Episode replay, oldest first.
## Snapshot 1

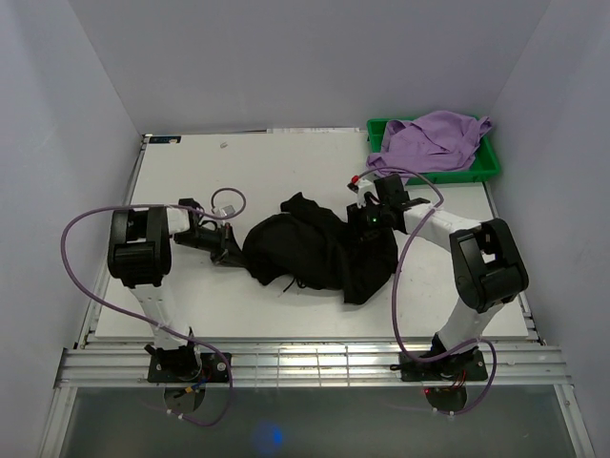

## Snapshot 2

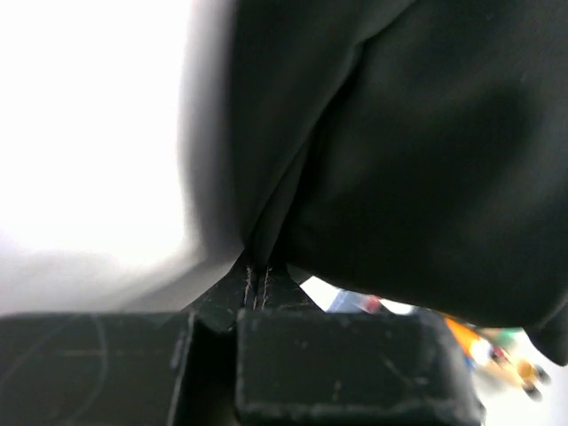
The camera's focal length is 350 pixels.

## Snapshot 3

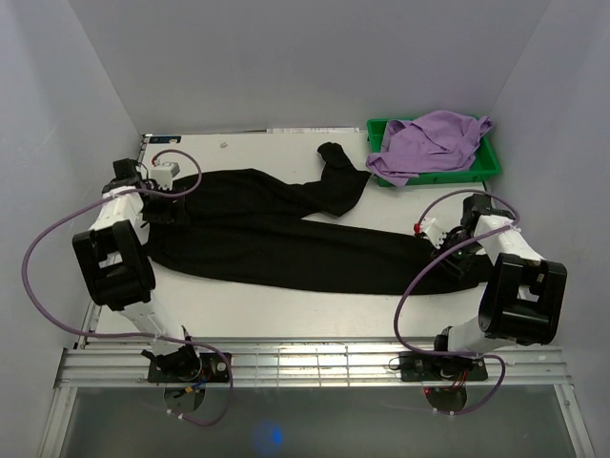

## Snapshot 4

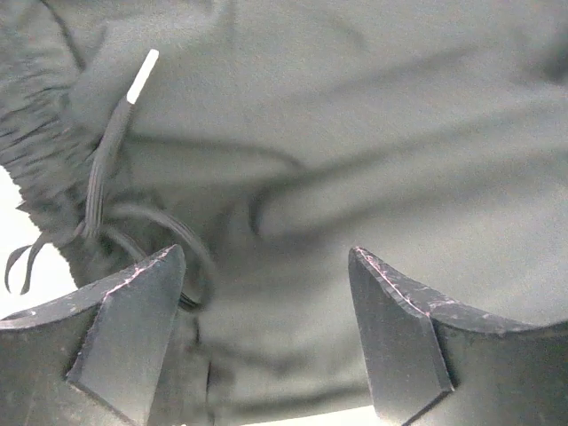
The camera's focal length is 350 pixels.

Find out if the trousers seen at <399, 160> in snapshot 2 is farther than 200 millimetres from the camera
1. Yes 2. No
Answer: 2
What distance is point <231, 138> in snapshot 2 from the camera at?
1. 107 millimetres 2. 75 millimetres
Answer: 1
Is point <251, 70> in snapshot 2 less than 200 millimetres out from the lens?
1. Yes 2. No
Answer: 1
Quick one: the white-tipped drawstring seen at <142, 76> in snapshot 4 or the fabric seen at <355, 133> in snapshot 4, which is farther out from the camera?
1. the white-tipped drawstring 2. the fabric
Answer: 2
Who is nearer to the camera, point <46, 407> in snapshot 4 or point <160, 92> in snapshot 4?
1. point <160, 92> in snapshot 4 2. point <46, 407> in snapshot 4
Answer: 2
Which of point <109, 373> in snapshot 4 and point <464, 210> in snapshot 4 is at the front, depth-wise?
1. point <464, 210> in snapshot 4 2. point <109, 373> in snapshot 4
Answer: 2
